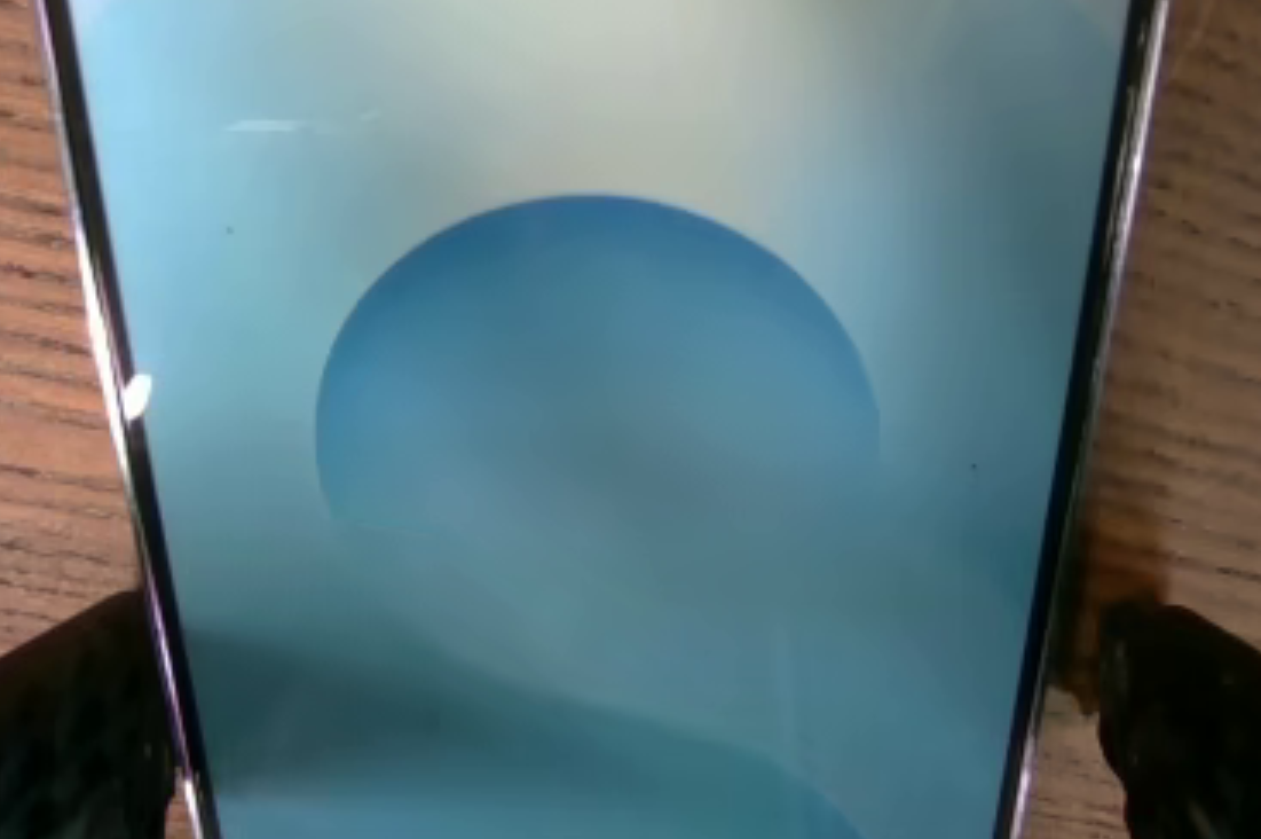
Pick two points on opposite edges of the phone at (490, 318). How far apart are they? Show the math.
Actual size ≈ 7.1 cm
Endpoints: (91, 318), (1108, 318)
Apparent size = 1108 - 91 = 1017 px
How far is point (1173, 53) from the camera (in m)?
0.08
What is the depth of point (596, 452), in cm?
8.0
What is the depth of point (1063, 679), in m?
0.10
